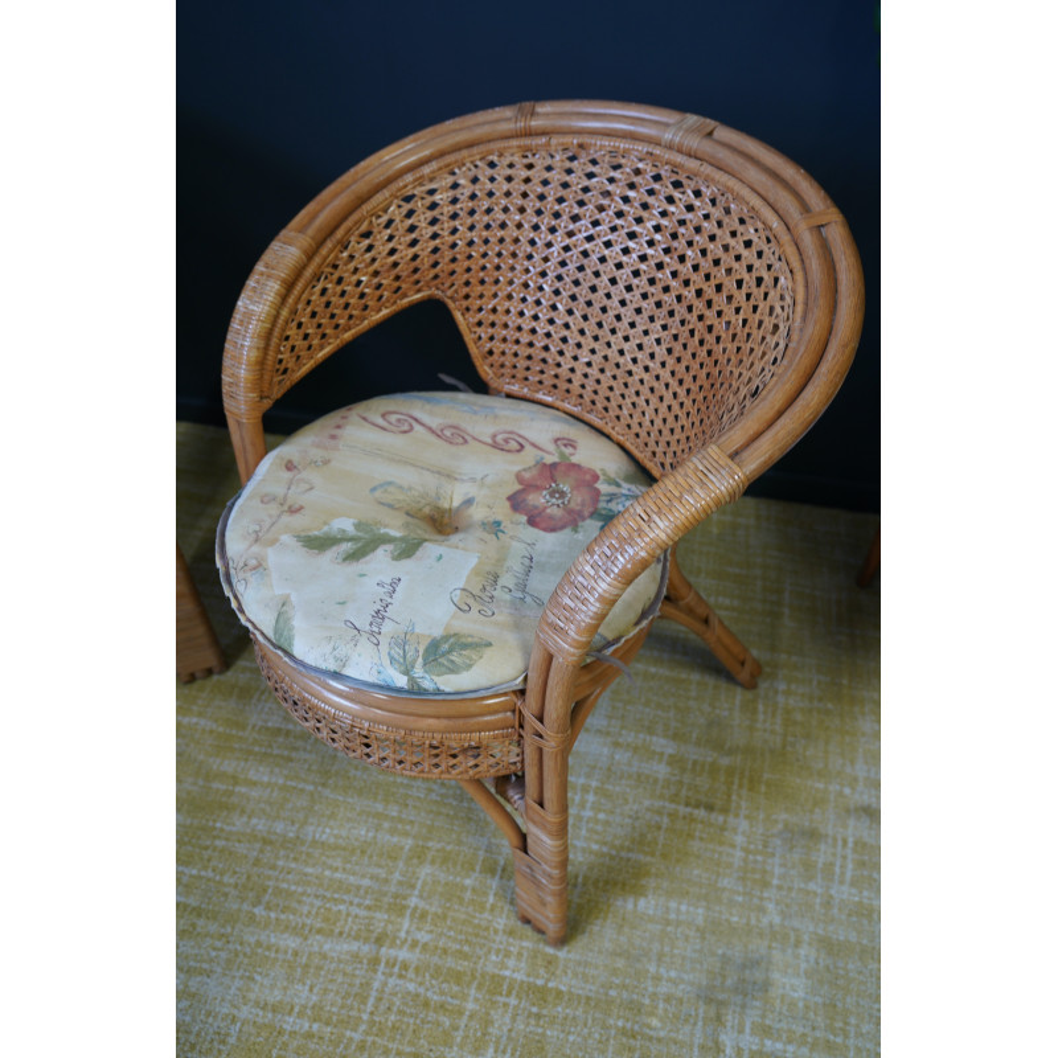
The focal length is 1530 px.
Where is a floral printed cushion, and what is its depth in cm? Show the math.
Position in the image: (423, 540)
Endpoints: (221, 571), (650, 480)
Size in pixels = sqrt((650 - 221)^2 + (571 - 480)^2) = 439 px
Actual size: about 41.1 cm
Depth = focal length * actual size / size in pixels = 1530 * 41.1 / 439 = 143.2 cm
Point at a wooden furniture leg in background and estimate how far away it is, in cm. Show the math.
Position in the image: (193, 630)
Endpoints: (177, 544), (201, 676)
Size in pixels = sqrt((201 - 177)^2 + (676 - 544)^2) = 134 px
Actual size: about 15.5 cm
Depth = focal length * actual size / size in pixels = 1530 * 15.5 / 134 = 177.0 cm
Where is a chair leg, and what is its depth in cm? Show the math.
Position in the image: (708, 627)
Endpoints: (669, 561), (755, 685)
Size in pixels = sqrt((755 - 669)^2 + (685 - 561)^2) = 151 px
Actual size: about 17.0 cm
Depth = focal length * actual size / size in pixels = 1530 * 17.0 / 151 = 172.3 cm
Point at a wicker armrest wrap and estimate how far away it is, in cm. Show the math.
Position in the image: (635, 549)
Endpoints: (540, 642), (725, 454)
Size in pixels = sqrt((725 - 540)^2 + (642 - 454)^2) = 264 px
Actual size: about 21.4 cm
Depth = focal length * actual size / size in pixels = 1530 * 21.4 / 264 = 124.0 cm
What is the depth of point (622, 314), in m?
1.53
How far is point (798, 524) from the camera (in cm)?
205.7
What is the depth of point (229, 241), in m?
2.00
